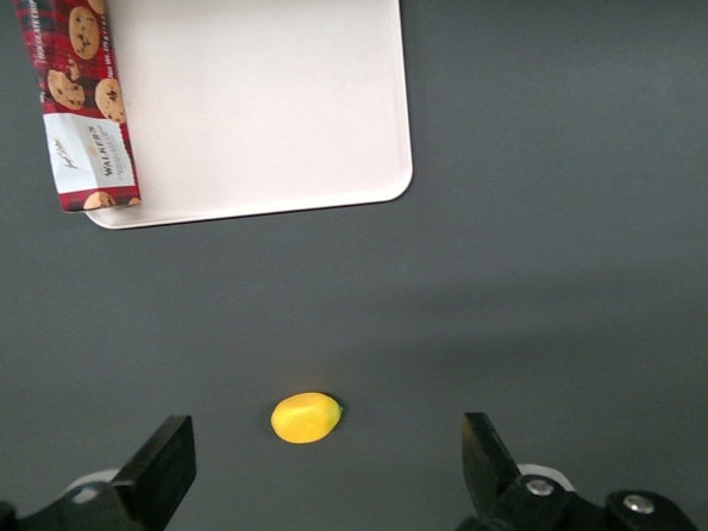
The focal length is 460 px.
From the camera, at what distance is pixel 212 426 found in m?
0.580

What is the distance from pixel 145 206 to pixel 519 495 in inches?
20.84

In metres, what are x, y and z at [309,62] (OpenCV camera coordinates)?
(-0.048, -0.222, 0.505)

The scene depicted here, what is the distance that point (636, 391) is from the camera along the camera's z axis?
567 mm

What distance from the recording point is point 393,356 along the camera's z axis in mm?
563

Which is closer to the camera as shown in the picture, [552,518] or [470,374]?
[552,518]

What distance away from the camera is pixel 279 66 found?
506 mm

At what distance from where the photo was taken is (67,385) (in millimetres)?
572

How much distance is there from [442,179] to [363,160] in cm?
9.2

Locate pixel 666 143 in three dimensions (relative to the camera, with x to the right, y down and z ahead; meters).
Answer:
(0.355, -0.138, 0.517)

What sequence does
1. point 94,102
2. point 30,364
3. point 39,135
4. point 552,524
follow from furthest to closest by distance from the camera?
point 30,364
point 39,135
point 94,102
point 552,524

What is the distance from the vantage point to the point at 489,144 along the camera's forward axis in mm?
519

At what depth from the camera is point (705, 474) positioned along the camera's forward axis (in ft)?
1.921

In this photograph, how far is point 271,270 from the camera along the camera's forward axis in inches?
21.49

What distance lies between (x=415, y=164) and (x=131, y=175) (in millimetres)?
318

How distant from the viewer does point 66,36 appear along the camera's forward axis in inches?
17.56

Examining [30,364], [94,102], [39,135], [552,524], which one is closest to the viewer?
[552,524]

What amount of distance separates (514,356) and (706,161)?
31.1cm

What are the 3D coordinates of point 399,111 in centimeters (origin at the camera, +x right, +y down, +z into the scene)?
(5.0, -17.1, 51.3)

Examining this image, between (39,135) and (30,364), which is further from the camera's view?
(30,364)

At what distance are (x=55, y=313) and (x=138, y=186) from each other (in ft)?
0.621

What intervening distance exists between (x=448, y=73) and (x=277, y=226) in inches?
10.07
